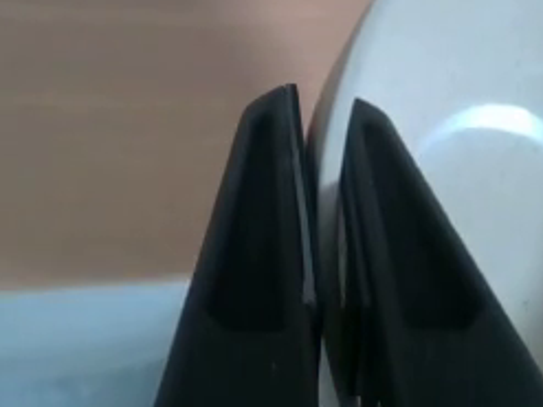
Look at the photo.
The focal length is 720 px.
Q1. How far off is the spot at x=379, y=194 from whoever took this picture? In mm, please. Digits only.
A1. 91

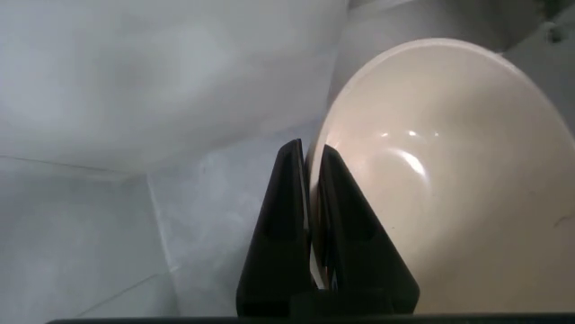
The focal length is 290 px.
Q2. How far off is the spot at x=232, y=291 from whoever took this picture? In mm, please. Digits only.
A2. 654

